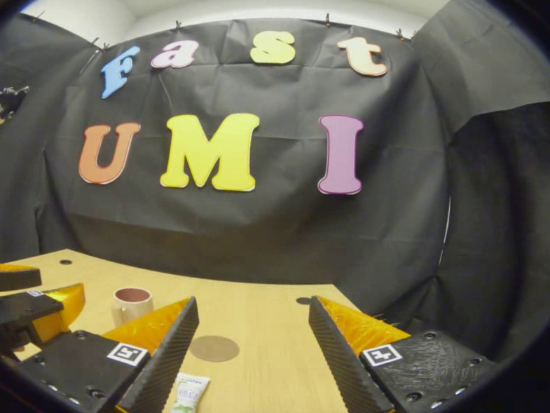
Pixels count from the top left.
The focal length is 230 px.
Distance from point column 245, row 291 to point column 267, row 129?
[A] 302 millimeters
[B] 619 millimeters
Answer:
[B] 619 millimeters
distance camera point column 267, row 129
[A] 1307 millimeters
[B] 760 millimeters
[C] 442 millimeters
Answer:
[B] 760 millimeters
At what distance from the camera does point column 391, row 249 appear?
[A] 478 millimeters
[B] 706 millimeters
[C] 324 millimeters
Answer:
[B] 706 millimeters
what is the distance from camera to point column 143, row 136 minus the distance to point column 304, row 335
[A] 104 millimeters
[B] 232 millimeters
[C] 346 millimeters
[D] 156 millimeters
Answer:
[C] 346 millimeters
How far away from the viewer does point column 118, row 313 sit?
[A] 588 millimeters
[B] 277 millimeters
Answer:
[B] 277 millimeters
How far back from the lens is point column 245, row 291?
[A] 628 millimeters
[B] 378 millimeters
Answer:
[A] 628 millimeters
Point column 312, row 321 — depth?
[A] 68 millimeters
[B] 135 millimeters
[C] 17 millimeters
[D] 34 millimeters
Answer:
[B] 135 millimeters
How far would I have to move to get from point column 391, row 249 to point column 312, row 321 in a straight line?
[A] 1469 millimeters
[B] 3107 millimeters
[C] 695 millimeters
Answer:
[C] 695 millimeters
